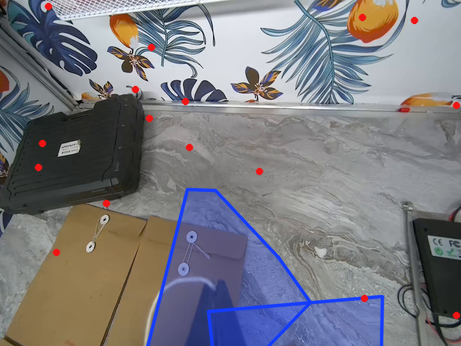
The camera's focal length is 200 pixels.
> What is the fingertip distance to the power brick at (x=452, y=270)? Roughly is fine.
45 centimetres
